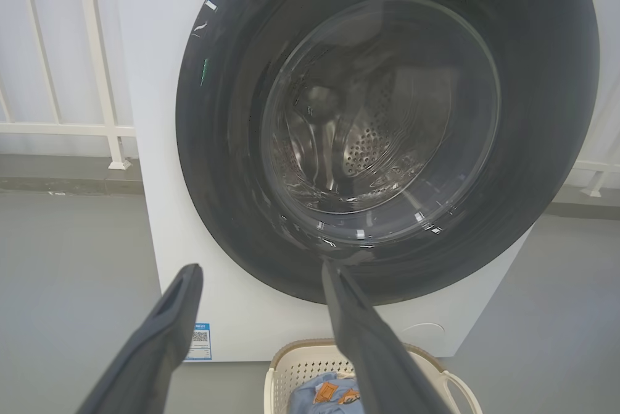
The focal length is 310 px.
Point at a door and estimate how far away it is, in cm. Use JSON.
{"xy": [223, 204], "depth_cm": 37.6}
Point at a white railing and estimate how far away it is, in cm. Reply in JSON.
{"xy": [0, 126], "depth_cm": 98.8}
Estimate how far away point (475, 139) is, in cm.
38.6
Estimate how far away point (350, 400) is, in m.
0.432
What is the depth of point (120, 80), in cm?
94.6
